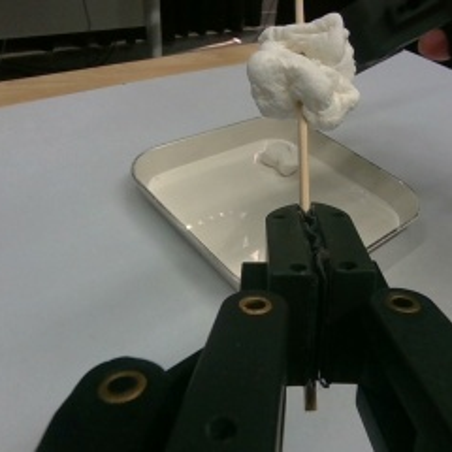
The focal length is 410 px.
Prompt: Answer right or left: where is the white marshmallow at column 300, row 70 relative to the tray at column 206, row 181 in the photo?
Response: right

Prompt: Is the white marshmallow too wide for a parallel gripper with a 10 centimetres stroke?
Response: no

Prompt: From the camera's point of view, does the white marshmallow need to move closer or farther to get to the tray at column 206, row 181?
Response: farther

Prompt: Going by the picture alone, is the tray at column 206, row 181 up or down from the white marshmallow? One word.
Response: down

